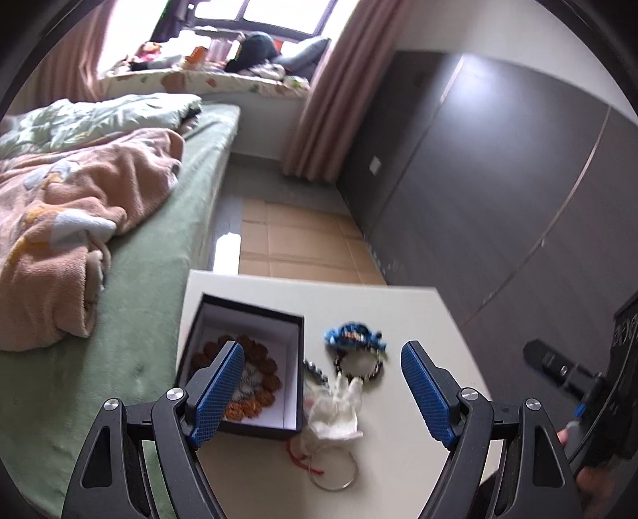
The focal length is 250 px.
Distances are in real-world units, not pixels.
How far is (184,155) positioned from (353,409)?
67.7 cm

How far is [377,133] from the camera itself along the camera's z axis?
4.230 feet

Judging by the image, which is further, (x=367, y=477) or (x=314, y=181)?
(x=314, y=181)

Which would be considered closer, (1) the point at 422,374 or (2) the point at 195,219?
(1) the point at 422,374

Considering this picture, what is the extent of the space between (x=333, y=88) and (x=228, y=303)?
4.907ft

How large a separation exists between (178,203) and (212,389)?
0.424 meters

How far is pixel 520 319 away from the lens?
0.527m

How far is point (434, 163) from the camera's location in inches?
34.95

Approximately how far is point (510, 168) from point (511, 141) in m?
0.103

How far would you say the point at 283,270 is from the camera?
1.000 metres

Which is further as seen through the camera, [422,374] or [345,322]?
[345,322]

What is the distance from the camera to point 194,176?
1.552 feet

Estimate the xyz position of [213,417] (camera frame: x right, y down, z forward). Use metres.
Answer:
(-0.039, 0.051, 0.073)

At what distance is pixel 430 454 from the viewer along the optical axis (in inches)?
8.64

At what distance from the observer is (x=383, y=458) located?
8.18 inches

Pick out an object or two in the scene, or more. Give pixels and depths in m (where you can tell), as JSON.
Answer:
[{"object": "blue braided bracelet", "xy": [353, 334]}, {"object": "green bed", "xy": [140, 339], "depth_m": 0.207}, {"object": "thin silver bangle", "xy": [333, 469]}, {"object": "crumpled white pouch", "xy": [337, 411], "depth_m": 0.214}, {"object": "white counter", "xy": [399, 308], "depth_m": 0.387}]

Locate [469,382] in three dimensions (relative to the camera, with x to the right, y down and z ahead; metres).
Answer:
(0.239, 0.169, 0.315)

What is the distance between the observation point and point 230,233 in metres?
1.047
